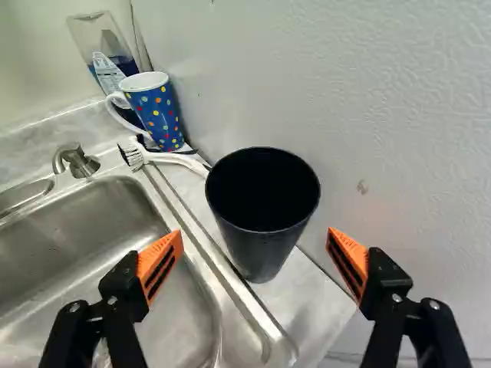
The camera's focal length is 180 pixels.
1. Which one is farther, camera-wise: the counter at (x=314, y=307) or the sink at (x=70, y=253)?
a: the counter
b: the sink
b
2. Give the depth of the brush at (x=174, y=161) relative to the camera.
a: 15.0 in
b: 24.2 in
a
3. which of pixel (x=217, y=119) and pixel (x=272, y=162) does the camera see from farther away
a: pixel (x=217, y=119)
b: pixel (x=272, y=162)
a
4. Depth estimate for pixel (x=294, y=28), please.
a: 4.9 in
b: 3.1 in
a
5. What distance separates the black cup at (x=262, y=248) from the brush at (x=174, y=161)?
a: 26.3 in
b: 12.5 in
b
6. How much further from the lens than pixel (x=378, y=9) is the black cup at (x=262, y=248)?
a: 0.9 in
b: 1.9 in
b
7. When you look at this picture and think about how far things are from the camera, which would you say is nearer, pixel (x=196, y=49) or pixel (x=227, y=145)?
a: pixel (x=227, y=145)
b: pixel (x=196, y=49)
b
